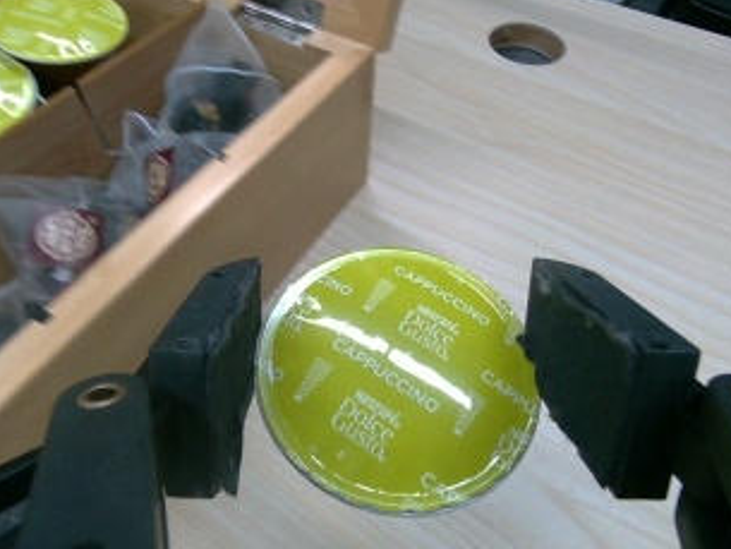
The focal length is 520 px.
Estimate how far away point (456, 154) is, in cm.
27.8
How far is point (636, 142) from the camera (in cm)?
28.7
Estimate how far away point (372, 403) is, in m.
0.08
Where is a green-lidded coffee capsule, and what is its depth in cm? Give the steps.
Location: (399, 377)
Endpoints: (362, 252), (427, 512)
Apparent size = √((427 − 362)² + (512 − 252)²) = 268 px
Physical size ≈ 4.3 cm
Distance = focal length × physical size / apparent size = 520 × 4.3 / 268 = 8.3 cm
